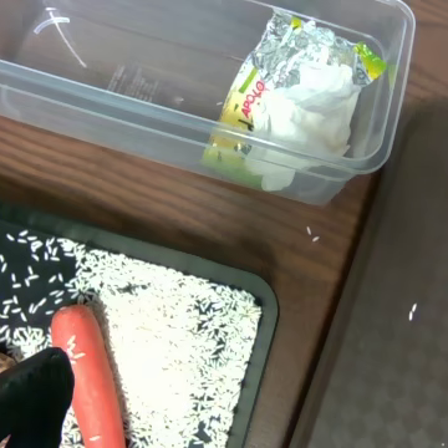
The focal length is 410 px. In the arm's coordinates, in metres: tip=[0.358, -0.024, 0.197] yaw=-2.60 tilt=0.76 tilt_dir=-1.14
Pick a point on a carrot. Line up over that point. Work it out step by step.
Carrot: pixel (77, 337)
Spot straight below the gripper: (232, 355)
Gap right in the image: about -0.099 m
Gap up in the image: about 0.010 m
Image right, in the arm's axes = (cos(yaw), sin(yaw)) = (cos(-2.60), sin(-2.60)) = (-0.857, -0.516)
Image up, in the arm's axes = (-sin(yaw), cos(yaw)) = (0.516, -0.857)
Move = gap right * image right + gap up * image up = -0.099 * (-0.857, -0.516) + 0.010 * (0.516, -0.857) = (0.090, 0.043) m
New position = tip + move = (0.358, -0.024) + (0.090, 0.043) = (0.448, 0.019) m
Distance to move = sqrt(0.090^2 + 0.043^2) = 0.100 m
Lined up to begin with (within 0.02 m)? 0.100 >= 0.02, so no
